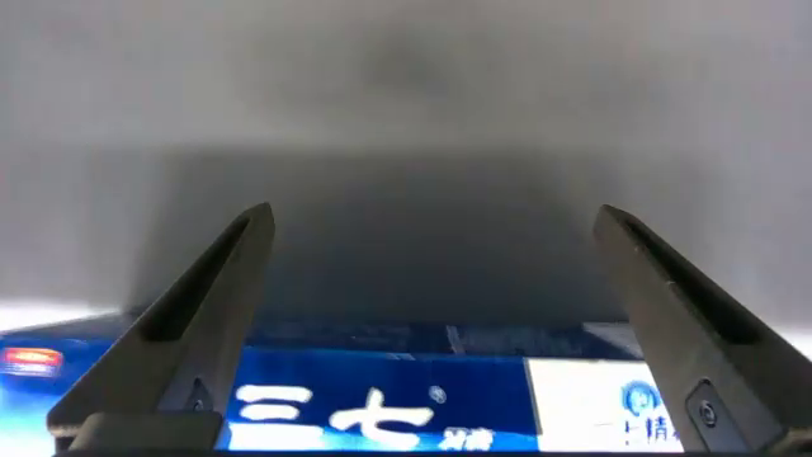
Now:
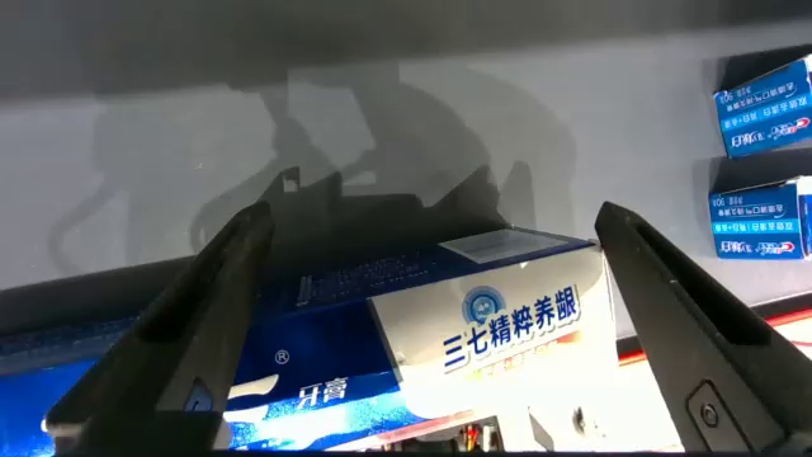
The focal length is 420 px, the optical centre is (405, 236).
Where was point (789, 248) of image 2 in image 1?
out of view
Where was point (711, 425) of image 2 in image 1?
on the gripper
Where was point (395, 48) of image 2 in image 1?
[538, 309]
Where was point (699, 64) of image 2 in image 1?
out of view
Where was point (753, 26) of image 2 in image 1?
out of view
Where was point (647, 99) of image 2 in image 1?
out of view
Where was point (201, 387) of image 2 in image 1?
on the gripper
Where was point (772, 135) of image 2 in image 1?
out of view
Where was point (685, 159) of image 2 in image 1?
out of view
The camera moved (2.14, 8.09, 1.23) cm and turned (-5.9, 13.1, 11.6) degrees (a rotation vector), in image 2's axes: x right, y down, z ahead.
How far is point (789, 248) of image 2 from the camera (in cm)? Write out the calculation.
In image 1: out of view, so can't triangulate
Estimated depth ~ 16.9 cm
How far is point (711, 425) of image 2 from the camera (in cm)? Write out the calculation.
In image 1: it moves with the camera, so can't triangulate
Estimated depth ~ 7.9 cm
